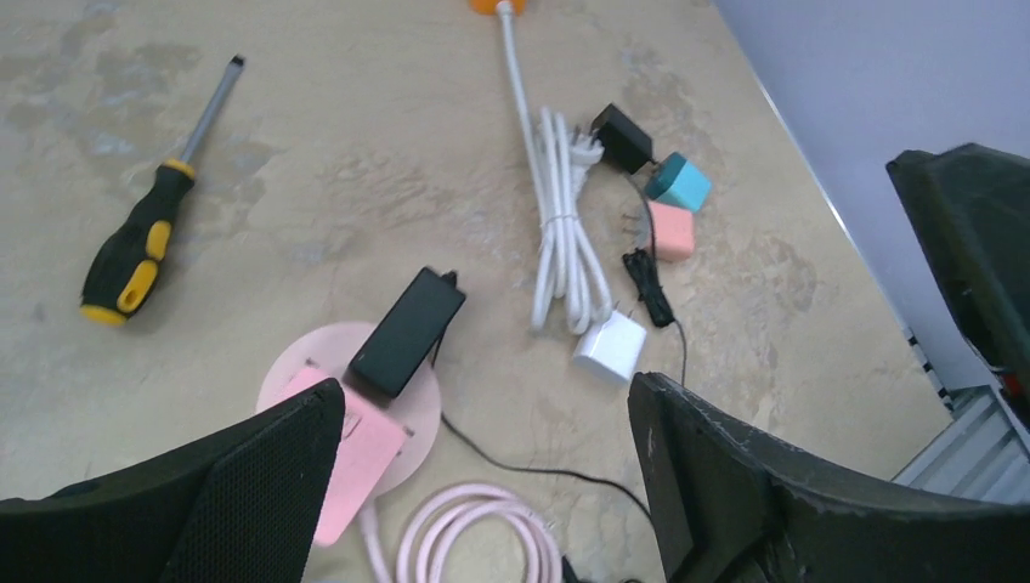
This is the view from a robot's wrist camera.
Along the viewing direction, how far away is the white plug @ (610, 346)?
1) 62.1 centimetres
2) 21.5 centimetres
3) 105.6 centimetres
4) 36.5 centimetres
4) 36.5 centimetres
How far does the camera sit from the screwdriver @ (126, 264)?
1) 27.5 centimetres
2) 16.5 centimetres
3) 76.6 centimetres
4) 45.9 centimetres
1) 27.5 centimetres
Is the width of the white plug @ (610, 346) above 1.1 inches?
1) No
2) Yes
2) Yes
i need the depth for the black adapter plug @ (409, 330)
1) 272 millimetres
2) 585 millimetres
1) 272 millimetres
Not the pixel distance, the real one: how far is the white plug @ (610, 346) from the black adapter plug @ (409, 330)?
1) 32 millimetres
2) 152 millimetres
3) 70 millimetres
2) 152 millimetres
